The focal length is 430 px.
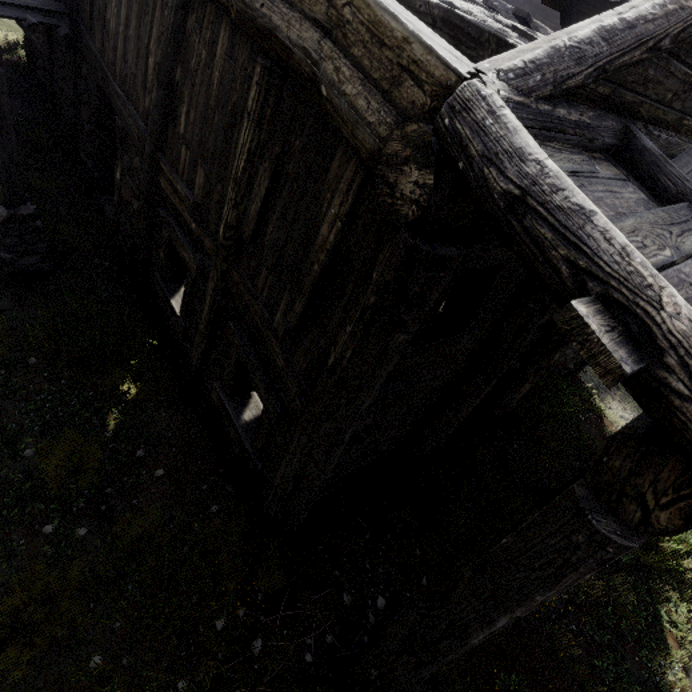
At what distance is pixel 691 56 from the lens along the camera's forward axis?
3.58 metres

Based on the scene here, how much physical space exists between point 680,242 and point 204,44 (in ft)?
16.7

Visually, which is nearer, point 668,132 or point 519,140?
point 519,140

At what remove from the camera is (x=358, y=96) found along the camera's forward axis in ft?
10.2

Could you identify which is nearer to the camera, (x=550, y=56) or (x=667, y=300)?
(x=667, y=300)

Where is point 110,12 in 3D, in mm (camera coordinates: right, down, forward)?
(-3884, -5470, 6929)

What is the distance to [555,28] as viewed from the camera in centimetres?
1711

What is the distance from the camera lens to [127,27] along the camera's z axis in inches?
255

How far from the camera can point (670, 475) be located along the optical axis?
7.34ft

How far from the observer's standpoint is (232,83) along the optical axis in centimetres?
450

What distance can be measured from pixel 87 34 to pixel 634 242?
32.5 feet

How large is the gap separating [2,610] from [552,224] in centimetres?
577

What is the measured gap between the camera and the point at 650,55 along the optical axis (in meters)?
3.05

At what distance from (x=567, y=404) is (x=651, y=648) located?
4.70m

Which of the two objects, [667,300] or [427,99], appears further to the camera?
[427,99]

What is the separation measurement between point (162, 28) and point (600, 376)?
665 centimetres

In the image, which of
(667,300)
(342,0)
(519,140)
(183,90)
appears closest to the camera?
(667,300)

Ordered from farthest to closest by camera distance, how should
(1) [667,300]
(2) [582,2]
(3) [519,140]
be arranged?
(2) [582,2] → (3) [519,140] → (1) [667,300]

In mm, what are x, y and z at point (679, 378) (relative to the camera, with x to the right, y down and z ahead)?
(1501, 144, 1964)

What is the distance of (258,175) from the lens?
431 cm

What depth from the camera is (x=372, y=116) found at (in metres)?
3.02

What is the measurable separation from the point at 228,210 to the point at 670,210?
13.3ft

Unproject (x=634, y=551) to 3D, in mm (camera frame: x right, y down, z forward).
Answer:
(5026, 3593, 7582)
